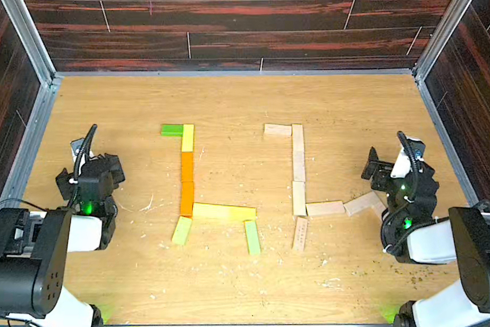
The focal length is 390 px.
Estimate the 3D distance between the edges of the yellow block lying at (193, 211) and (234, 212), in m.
0.099
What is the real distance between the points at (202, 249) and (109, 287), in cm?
21.4
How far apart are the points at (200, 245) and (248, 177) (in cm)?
21.3
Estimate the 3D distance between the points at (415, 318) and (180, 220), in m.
0.497
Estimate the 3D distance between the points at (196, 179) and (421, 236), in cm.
52.1
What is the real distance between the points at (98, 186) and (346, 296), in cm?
56.1
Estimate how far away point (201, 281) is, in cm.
84.3
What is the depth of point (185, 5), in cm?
103.5
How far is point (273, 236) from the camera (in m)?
0.895
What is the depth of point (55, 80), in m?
1.238
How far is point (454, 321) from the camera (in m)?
0.558
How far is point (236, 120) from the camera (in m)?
1.107
